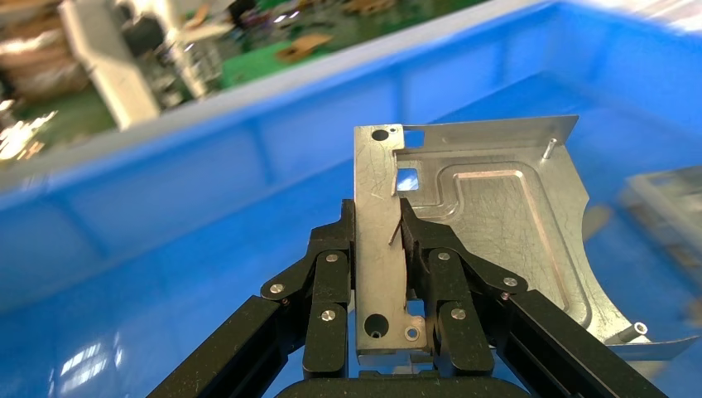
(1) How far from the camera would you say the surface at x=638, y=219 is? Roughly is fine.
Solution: About 250 millimeters from the camera.
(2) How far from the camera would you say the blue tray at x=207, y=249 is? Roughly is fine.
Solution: About 276 millimeters from the camera.
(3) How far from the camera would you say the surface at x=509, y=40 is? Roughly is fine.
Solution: About 344 millimeters from the camera.
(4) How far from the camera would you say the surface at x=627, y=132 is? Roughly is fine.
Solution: About 311 millimeters from the camera.
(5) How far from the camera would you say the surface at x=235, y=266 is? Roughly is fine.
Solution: About 262 millimeters from the camera.
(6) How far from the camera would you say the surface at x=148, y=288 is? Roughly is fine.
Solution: About 257 millimeters from the camera.
